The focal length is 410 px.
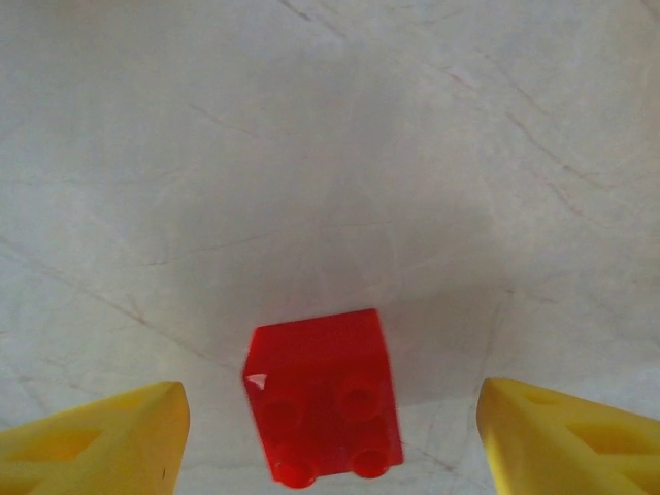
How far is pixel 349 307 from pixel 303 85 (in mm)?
52

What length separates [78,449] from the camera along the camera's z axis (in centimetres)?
7.1

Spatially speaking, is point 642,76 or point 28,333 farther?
point 28,333

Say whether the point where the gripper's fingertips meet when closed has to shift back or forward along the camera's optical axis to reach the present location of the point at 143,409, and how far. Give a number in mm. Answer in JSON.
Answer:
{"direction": "back", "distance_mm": 17}

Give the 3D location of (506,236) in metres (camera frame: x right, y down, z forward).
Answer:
(0.042, -0.003, 0.094)

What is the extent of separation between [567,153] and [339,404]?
0.073 metres

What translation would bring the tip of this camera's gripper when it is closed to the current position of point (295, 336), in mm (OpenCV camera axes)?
(-8, -14, 3)

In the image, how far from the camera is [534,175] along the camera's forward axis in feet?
0.293

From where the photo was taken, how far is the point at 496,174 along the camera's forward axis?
0.089 meters

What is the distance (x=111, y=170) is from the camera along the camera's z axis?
0.089 m

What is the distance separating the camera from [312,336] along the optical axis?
0.094 m

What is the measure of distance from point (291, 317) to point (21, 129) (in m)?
0.073

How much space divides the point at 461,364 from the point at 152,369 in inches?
3.22

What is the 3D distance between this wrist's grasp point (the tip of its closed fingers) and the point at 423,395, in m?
0.030

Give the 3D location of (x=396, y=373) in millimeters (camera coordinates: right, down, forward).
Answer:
(19, 33, 107)

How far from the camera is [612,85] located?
0.273 ft

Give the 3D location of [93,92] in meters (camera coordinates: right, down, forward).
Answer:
(-0.049, -0.033, 0.084)

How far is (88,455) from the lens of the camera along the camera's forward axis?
0.201ft

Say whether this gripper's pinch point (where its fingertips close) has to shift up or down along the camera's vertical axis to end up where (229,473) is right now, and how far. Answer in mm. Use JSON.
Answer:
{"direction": "down", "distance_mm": 31}

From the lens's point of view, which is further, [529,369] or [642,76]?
[529,369]

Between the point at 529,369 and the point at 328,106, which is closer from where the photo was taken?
the point at 328,106

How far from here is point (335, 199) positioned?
0.092 meters

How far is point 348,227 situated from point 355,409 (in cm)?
4.0

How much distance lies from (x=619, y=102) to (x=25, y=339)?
0.496 ft

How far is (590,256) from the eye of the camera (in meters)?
0.096
